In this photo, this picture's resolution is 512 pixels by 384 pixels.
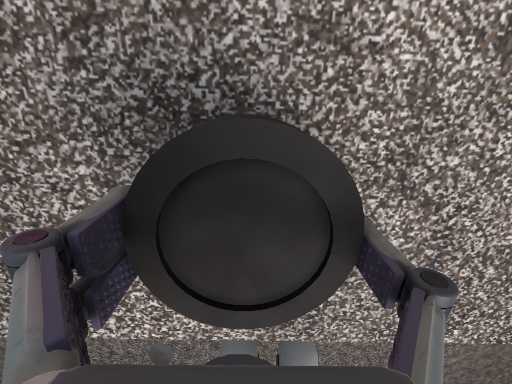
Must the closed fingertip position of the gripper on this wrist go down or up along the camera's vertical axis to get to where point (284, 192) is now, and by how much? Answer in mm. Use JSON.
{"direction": "up", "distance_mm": 21}

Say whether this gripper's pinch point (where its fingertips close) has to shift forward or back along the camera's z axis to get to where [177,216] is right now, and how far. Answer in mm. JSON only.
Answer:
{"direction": "back", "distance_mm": 23}

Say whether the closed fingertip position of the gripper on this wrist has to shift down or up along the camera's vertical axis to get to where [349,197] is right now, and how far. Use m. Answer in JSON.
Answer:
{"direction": "up", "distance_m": 0.019}

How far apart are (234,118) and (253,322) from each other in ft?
0.342

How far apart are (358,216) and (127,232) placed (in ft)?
0.338

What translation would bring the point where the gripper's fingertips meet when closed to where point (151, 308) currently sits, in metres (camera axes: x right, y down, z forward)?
(-0.087, 0.082, 0.083)

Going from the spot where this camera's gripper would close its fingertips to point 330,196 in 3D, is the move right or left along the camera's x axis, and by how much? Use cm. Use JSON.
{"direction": "right", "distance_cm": 3.7}

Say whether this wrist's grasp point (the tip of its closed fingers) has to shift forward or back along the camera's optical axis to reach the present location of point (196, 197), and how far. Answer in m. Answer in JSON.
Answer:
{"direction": "back", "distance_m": 0.026}

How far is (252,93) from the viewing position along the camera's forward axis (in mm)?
152

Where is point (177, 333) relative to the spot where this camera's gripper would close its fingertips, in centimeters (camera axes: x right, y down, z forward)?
(-6.8, 11.1, 9.5)

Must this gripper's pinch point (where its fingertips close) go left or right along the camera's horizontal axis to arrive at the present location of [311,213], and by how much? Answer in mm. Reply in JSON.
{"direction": "right", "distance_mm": 31}

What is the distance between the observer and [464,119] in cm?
16.0

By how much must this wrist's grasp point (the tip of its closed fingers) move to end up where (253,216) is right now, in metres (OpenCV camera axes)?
(0.004, -0.010, -0.021)

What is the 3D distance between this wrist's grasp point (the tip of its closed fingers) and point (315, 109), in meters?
0.090

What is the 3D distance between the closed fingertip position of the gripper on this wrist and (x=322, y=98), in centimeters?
9.6

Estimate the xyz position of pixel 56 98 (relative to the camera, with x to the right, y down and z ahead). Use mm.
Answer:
(-124, -58, 151)

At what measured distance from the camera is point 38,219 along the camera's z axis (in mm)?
181

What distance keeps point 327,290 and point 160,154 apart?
102 millimetres

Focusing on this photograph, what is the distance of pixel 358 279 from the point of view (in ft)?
0.679

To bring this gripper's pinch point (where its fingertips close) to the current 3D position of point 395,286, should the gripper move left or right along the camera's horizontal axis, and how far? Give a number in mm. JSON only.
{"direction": "right", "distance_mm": 58}
